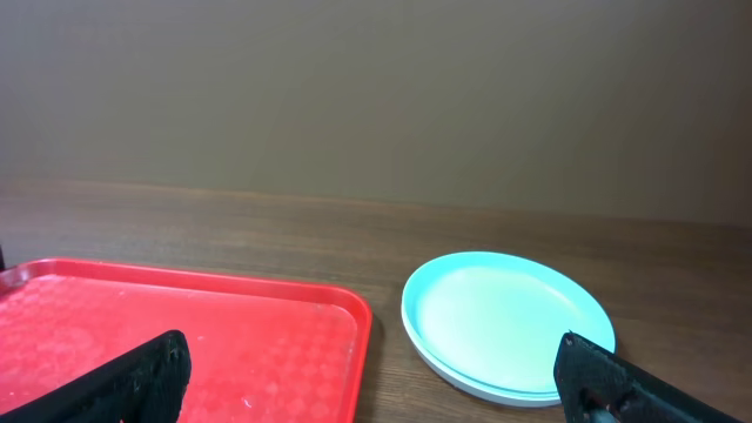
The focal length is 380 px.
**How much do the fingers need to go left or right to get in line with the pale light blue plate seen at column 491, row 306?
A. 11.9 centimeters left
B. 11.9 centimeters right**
B

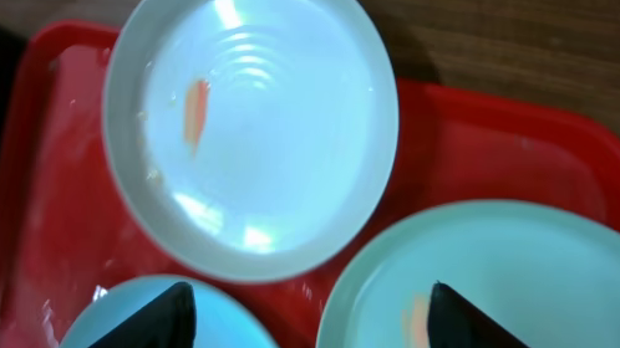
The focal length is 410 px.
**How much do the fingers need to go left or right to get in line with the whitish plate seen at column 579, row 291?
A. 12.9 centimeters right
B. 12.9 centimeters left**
A

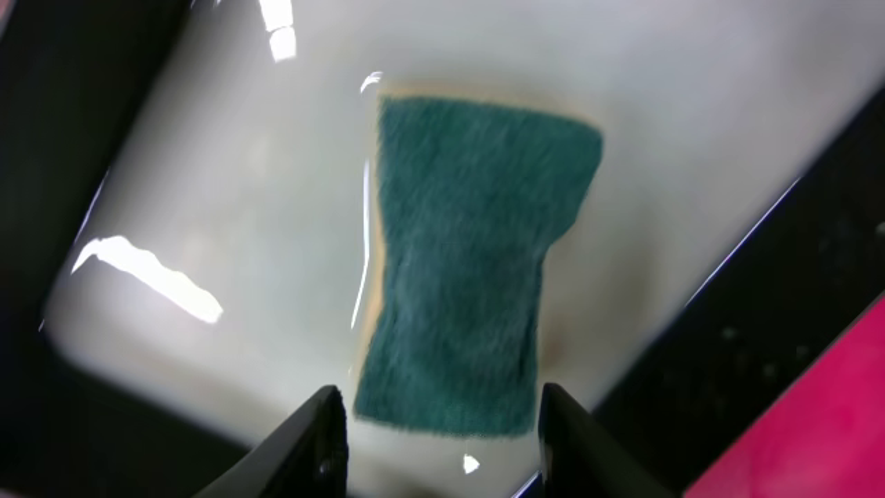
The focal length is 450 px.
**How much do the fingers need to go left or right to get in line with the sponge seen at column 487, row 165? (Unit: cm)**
1.0 centimeters right.

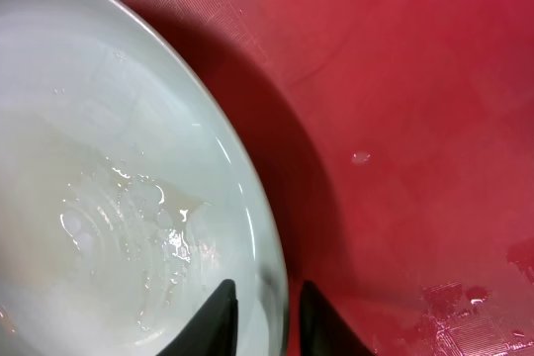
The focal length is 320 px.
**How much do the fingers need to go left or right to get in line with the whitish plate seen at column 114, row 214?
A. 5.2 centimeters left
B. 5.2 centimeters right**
A

